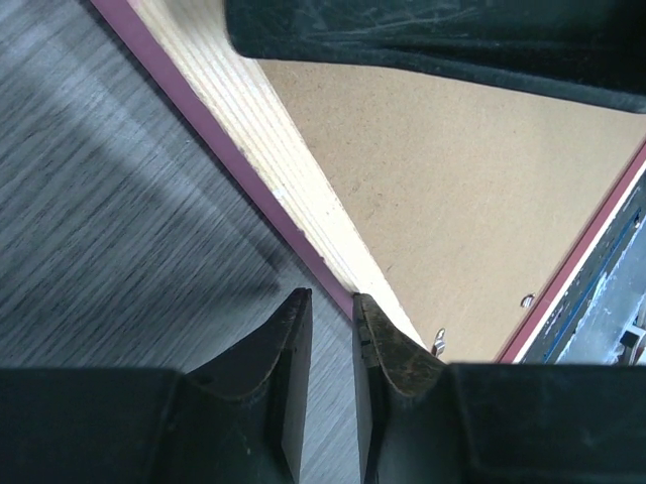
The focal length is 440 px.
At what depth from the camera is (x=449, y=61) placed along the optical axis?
0.08m

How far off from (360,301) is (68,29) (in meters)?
0.10

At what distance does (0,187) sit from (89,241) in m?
0.02

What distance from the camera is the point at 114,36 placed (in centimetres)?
9.1

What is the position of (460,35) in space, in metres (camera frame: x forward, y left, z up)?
(0.076, -0.024, 0.037)

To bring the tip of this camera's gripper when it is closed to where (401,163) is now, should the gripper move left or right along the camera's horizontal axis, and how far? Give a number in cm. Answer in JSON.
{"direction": "right", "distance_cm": 2.7}

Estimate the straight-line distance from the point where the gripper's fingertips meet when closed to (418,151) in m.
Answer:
0.07

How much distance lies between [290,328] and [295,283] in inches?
1.95

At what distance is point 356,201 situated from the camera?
6.06 inches

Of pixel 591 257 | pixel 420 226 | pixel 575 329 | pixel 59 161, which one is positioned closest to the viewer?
pixel 59 161

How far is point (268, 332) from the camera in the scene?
0.10m

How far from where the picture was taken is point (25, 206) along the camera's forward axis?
0.09 meters

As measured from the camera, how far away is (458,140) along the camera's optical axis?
0.18 m

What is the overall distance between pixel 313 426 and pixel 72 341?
12.2 centimetres

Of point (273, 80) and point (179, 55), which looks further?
point (273, 80)

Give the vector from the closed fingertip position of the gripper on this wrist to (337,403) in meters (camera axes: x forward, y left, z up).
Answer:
(0.056, -0.005, -0.058)

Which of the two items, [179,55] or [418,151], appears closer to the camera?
[179,55]

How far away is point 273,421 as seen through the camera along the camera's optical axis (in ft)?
0.21

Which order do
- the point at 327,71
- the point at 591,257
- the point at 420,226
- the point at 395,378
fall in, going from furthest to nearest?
the point at 591,257 > the point at 420,226 > the point at 327,71 > the point at 395,378

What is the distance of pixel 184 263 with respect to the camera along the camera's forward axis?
0.12m

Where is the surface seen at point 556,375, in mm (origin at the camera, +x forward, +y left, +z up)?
(33, -18, -10)

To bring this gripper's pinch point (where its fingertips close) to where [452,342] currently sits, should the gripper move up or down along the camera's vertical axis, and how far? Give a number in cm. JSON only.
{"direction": "down", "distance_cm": 4.0}

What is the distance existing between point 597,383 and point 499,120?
187 mm

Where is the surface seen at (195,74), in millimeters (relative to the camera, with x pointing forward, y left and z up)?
(96, 28, 37)

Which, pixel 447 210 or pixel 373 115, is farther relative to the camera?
pixel 447 210

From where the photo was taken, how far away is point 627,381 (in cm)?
3.2
